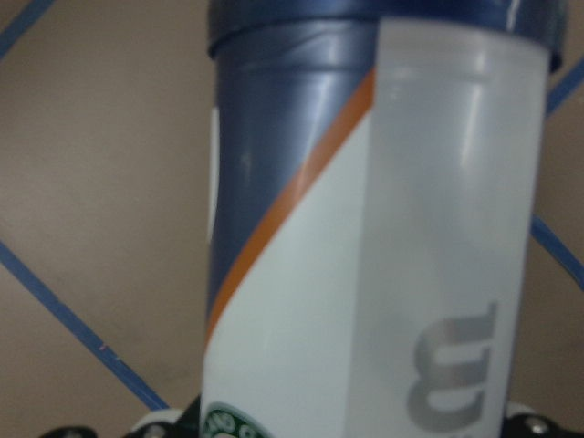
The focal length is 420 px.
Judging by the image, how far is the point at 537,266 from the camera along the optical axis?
0.249 metres

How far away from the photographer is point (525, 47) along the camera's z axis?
8.4 cm

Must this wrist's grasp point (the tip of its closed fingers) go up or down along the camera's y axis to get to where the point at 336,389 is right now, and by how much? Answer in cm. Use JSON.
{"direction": "up", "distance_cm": 2.5}

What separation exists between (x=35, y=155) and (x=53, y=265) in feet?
0.217

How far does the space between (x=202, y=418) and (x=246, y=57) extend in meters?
0.088

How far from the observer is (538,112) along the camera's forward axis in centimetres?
9.1

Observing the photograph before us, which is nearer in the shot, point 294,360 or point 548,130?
point 294,360

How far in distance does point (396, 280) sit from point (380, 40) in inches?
1.70

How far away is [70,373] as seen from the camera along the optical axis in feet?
0.842

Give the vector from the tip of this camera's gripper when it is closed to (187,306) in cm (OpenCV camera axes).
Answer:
(-7.5, -0.7, 9.3)

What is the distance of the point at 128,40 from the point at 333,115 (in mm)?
213

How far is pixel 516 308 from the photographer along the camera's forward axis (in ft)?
0.402

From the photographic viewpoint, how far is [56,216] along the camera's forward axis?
0.250 meters

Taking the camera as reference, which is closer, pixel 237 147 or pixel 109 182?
pixel 237 147

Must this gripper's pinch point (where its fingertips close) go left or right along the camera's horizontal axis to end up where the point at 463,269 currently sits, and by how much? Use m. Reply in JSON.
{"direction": "right", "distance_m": 0.021}

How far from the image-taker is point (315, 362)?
0.270 ft

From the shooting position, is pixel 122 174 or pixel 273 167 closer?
pixel 273 167

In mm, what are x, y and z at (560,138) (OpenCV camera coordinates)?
(155, -48, 244)

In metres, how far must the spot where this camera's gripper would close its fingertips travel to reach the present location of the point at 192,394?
0.130

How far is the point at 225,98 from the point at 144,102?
178 millimetres

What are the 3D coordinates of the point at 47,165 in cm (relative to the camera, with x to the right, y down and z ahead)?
(-14.4, -3.2, 24.8)

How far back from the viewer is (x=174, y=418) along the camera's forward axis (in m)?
0.125

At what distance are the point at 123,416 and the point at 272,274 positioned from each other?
231mm

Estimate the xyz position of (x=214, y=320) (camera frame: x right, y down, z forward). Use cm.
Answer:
(-1.7, 2.2, 9.1)

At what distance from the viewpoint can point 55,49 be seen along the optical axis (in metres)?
0.243
